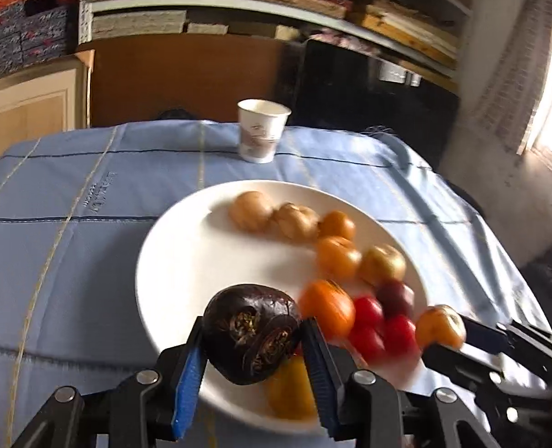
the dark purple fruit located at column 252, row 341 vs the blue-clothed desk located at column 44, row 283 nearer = the dark purple fruit
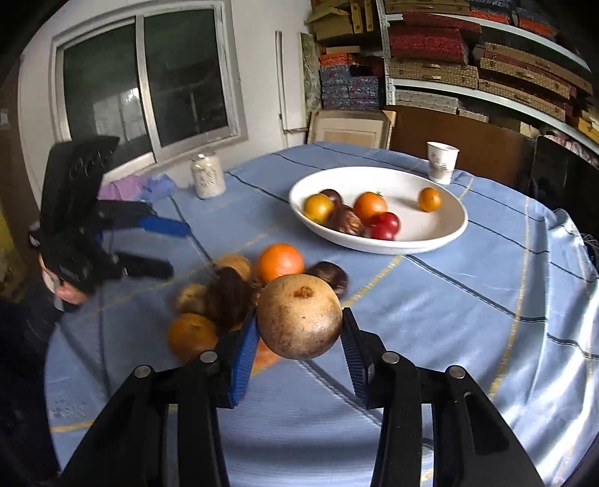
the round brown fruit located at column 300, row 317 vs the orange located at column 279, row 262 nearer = the round brown fruit
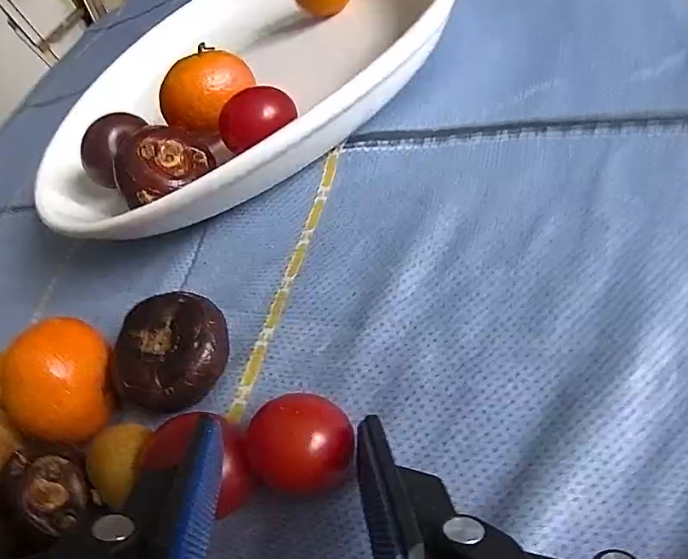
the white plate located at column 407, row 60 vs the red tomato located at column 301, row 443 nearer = the red tomato
